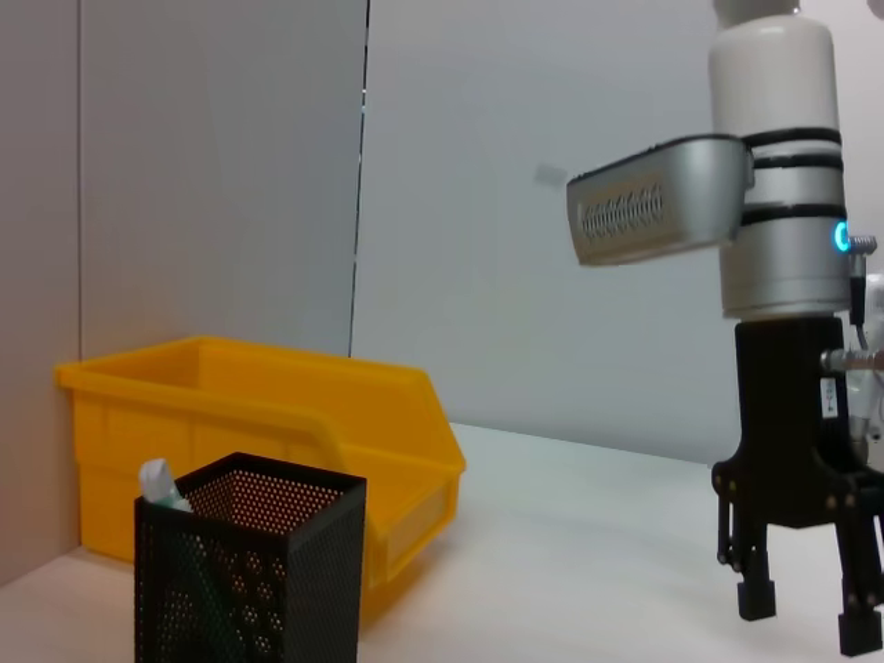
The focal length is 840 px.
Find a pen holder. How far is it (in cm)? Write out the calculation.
Location: (250, 579)
Endpoints: (136, 558), (361, 558)
Size in the image = 361 - 136 = 225 px
Physical size ≈ 9.6 cm
Distance from the camera = focal length · physical size / size in the image = 840 · 9.6 / 225 = 35.8 cm
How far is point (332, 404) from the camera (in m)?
0.586
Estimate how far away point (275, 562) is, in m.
0.322
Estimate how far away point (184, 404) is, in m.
0.474
